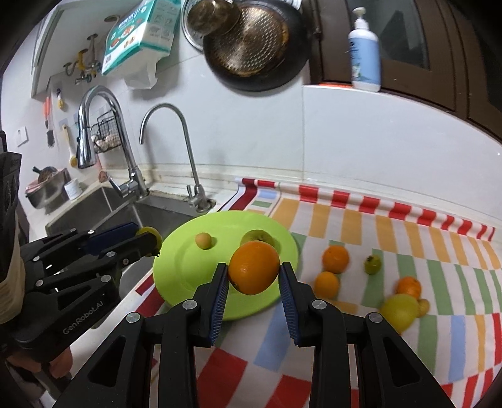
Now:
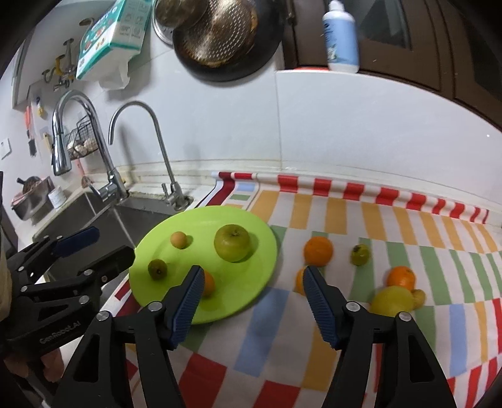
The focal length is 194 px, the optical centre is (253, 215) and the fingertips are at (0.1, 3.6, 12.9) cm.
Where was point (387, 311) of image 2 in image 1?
[393, 317]
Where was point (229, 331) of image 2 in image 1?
[251, 328]
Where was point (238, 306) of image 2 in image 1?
[260, 305]
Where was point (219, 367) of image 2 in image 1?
[240, 362]
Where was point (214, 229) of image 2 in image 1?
[239, 233]
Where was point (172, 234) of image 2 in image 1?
[197, 235]
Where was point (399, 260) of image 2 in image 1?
[407, 272]
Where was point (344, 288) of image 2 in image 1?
[357, 294]
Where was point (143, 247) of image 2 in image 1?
[168, 245]
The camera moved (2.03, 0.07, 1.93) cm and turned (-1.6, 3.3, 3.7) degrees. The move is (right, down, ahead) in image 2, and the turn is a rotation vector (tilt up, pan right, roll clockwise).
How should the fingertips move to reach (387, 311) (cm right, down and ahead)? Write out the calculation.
Same point in image 1: (393, 317)
Lens distortion: too large to triangulate
Depth by eye ≈ 13.9 cm
Right of the camera ≈ 13.2 cm
Down from the camera ≈ 9.4 cm
Offset = (right, down, depth) − fingertips = (13.2, 9.4, 13.9) − (0.1, 3.6, 12.9) = (13.1, 5.8, 1.0) cm
Between the fingers? no
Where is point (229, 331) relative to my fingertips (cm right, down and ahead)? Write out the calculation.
Same point in image 1: (251, 328)
Lens distortion: too large to triangulate
Depth by eye ≈ 18.3 cm
Right of the camera ≈ -2.6 cm
Down from the camera ≈ 12.6 cm
Offset = (right, down, depth) − fingertips = (-2.6, 12.6, 18.3) − (0.1, 3.6, 12.9) = (-2.7, 9.0, 5.4) cm
Between the fingers? no
